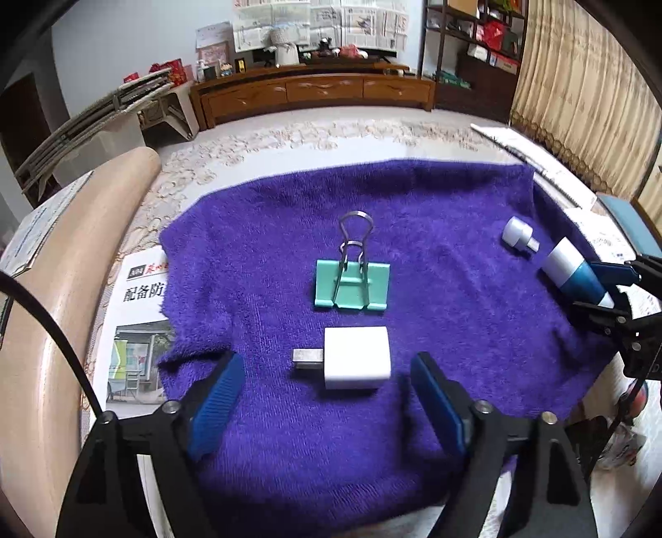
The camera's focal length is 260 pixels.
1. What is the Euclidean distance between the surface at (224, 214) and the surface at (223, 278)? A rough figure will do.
5 centimetres
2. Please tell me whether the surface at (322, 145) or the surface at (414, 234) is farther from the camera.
The surface at (322, 145)
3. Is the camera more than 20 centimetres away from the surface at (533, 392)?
No
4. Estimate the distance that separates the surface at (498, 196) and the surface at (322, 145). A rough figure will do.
22 centimetres
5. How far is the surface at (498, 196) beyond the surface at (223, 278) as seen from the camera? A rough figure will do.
6 centimetres
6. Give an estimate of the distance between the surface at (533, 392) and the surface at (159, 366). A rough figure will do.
21 centimetres
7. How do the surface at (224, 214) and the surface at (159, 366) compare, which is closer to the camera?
The surface at (159, 366)
